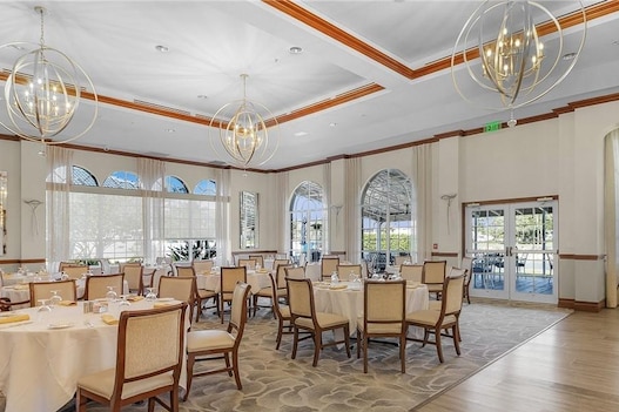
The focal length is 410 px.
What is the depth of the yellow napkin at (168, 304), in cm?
393.7
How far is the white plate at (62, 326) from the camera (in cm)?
298.6
